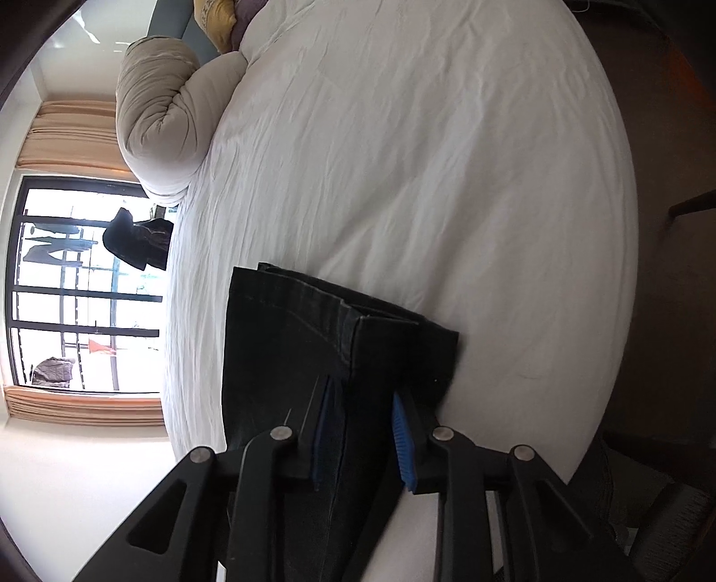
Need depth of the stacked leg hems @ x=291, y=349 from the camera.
170 millimetres from the camera.
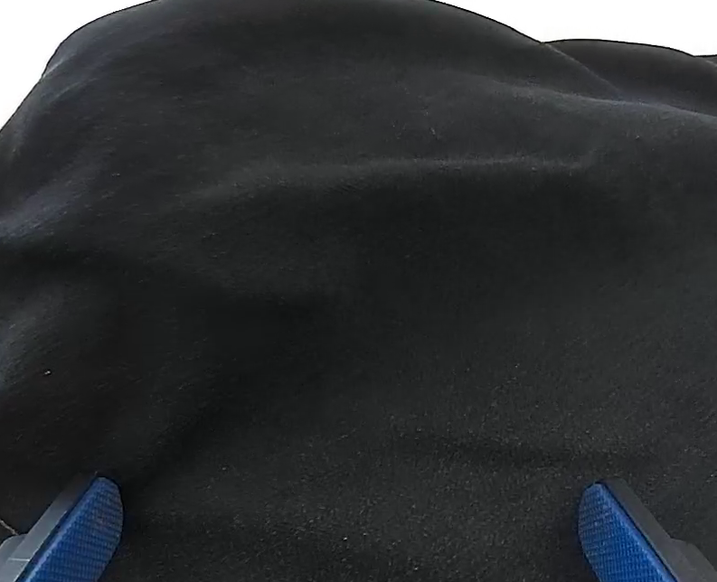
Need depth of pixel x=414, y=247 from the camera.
134 millimetres from the camera.
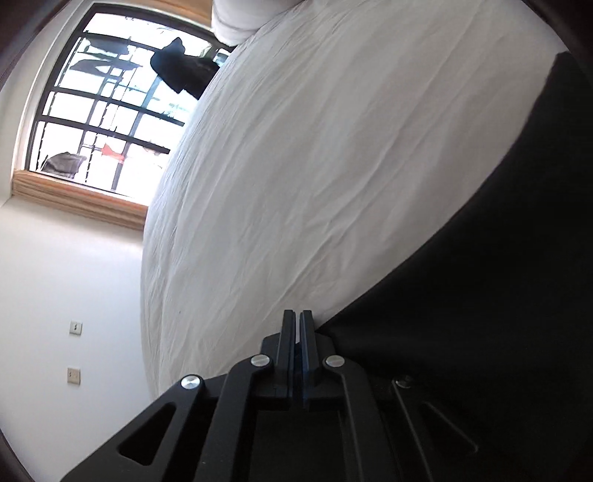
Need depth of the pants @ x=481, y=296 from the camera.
66 millimetres from the camera.
